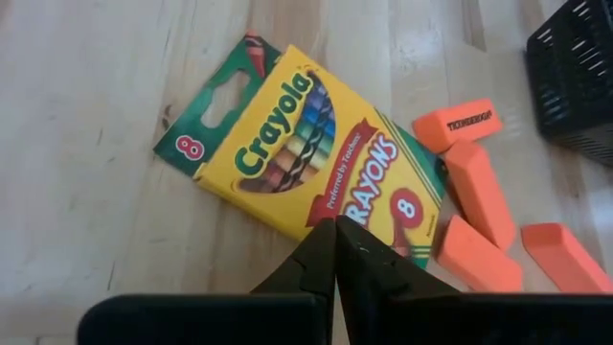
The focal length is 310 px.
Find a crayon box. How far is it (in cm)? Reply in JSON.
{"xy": [309, 159], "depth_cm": 11.8}
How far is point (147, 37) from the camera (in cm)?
11.4
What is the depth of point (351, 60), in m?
0.155
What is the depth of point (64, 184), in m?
0.091
